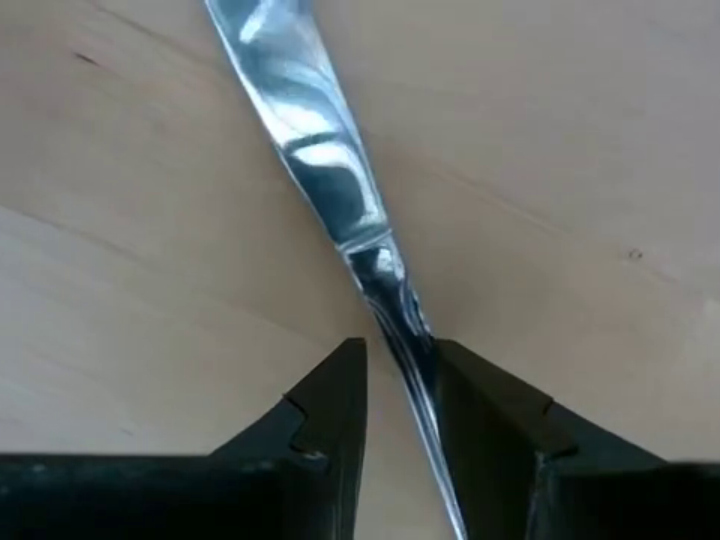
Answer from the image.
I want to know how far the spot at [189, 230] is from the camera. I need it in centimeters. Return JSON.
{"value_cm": 10.8}
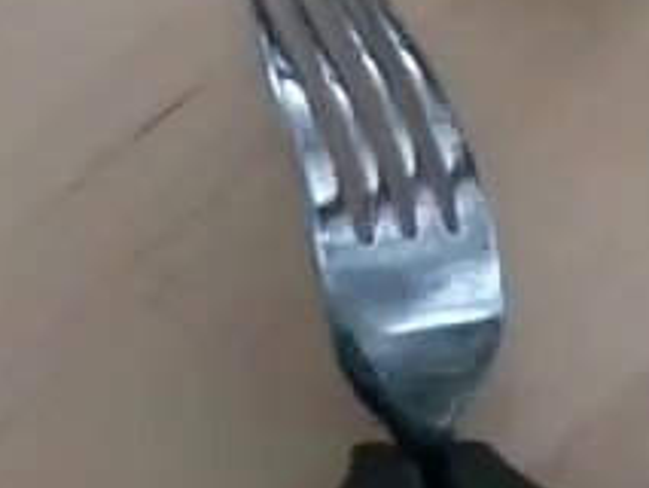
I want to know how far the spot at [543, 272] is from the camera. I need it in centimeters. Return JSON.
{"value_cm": 10.7}
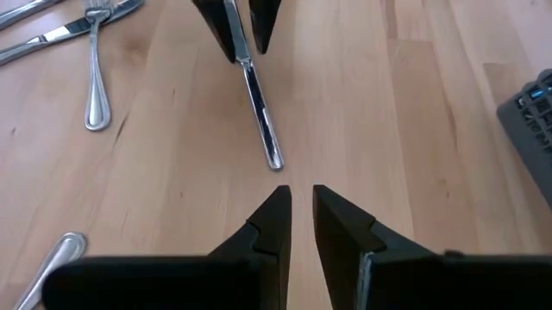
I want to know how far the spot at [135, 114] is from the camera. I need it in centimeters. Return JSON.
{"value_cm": 24.2}
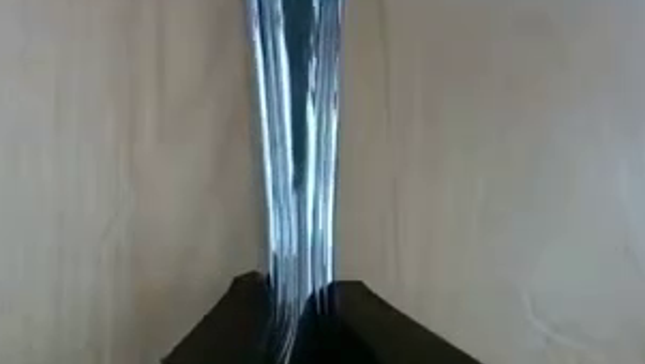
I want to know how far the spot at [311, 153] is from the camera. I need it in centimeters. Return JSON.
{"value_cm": 10.0}
